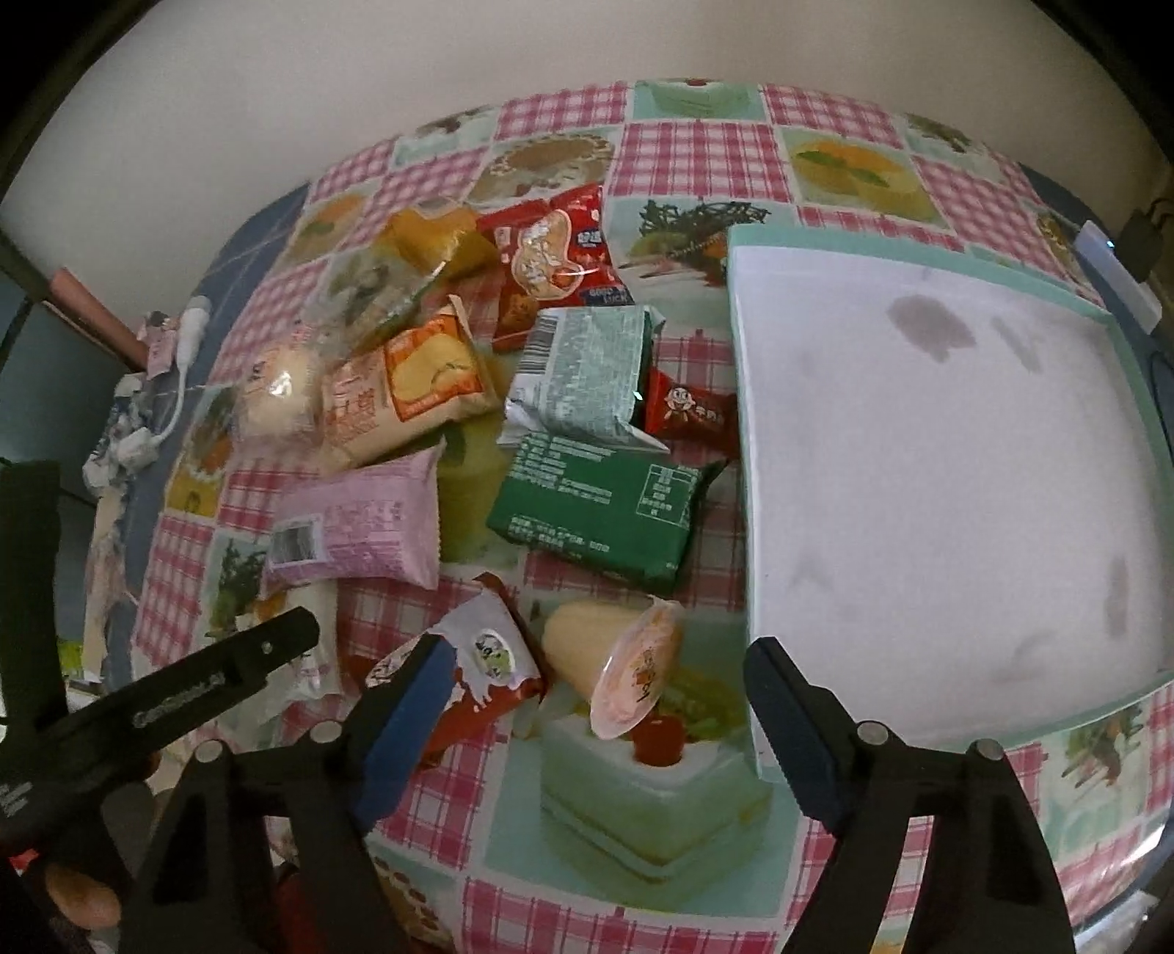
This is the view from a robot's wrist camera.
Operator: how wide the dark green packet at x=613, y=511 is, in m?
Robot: 0.041 m.
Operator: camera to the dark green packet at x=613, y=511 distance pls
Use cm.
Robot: 15.2 cm.
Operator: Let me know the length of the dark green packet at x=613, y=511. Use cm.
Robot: 6.8 cm.
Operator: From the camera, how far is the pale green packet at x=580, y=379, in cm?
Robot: 16.7 cm.
